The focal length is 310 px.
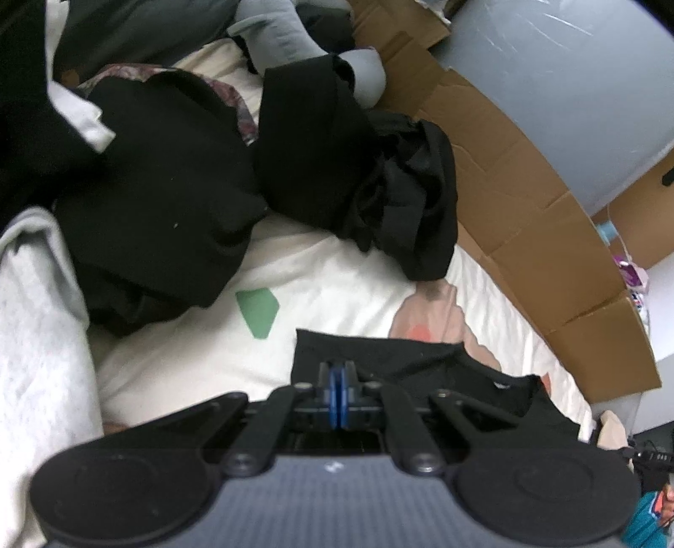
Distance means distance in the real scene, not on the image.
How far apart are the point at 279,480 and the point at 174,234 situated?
196 mm

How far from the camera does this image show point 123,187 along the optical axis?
0.182 m

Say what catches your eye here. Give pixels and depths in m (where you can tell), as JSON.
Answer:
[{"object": "grey neck pillow", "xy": [294, 38], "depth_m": 0.319}, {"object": "white patterned bed sheet", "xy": [189, 358], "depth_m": 0.249}, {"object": "black t-shirt", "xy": [421, 371], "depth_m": 0.339}, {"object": "pale grey sweatshirt", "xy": [38, 337]}]

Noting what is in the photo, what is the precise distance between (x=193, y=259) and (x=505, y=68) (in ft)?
1.915

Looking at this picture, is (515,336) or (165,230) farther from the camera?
(515,336)

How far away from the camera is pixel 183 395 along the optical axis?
0.233 meters

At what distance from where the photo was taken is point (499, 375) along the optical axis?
394 millimetres

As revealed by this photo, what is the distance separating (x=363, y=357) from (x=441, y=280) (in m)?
0.190

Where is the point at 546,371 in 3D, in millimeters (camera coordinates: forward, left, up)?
(455, -388, -139)

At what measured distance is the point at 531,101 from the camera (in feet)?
1.241

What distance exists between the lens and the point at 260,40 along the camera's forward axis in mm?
318

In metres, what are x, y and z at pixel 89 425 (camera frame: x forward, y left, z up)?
(0.134, 0.149, -0.080)

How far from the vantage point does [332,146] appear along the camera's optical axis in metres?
0.273

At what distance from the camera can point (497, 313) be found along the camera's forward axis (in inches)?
18.20

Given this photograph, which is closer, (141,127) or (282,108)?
(141,127)

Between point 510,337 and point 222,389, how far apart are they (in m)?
0.443

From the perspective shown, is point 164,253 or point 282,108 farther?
point 282,108

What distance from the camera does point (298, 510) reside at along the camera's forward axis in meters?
0.045
